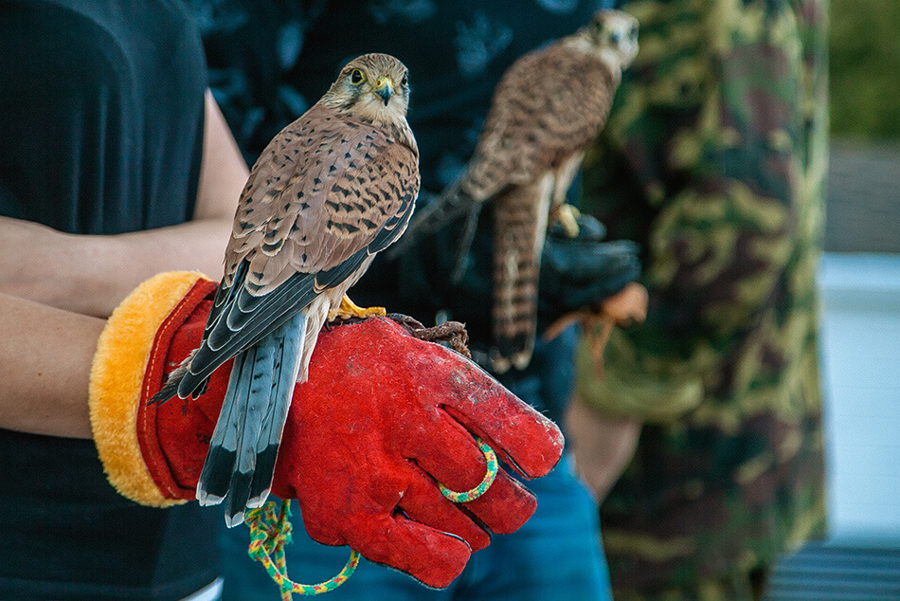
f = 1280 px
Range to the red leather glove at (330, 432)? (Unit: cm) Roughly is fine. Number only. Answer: 80
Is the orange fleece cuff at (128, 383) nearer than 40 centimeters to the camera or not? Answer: No
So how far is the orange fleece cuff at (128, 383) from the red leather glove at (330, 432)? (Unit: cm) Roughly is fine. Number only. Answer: 13
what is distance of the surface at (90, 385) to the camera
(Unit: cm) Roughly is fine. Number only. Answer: 80
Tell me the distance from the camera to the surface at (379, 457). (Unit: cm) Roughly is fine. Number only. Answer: 81
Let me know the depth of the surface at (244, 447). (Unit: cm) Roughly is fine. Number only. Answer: 74
